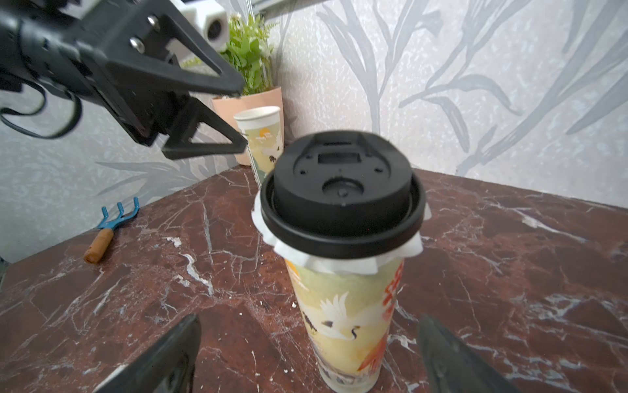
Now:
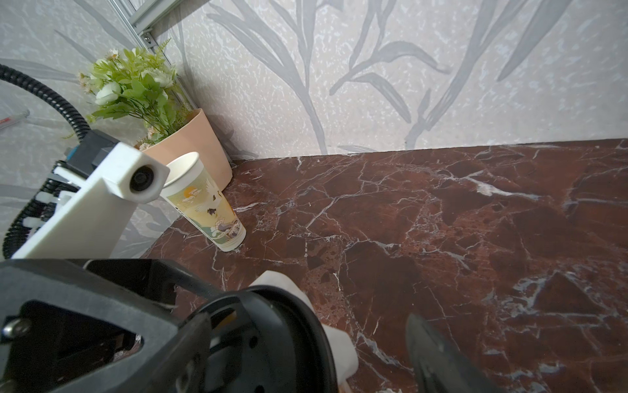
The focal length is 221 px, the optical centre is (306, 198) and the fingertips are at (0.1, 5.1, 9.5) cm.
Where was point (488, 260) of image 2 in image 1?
[523, 272]
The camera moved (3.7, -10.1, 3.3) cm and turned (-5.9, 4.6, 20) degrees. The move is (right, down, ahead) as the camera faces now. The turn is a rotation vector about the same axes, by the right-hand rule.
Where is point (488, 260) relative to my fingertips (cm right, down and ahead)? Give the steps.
Same point in image 1: (523, 272)
Lens distortion: small
Corrected for the turn = (523, 272) rotated by (5.9, -4.6, -20) degrees = (496, 175)
Parallax in y = 175 - 260 = -85 px
Pixels from centre = 175 - 198 = -23 px
Depth = (focal length · move down - pixels from centre · move ahead) / parallax = (221 · (-10.1) - (-23) · 3.3) / (-85) = (-2232.1 - (-75.9)) / (-85) = -2156.2 / (-85) = 25.4 cm
Right of the camera ≈ 21.0 cm
Down from the camera ≈ 6.6 cm
Offset = (right, down, depth) - fingertips = (21.0, 6.6, 25.4) - (0.1, 5.1, 9.5) = (20.9, 1.5, 15.9) cm
Between the fingers? no
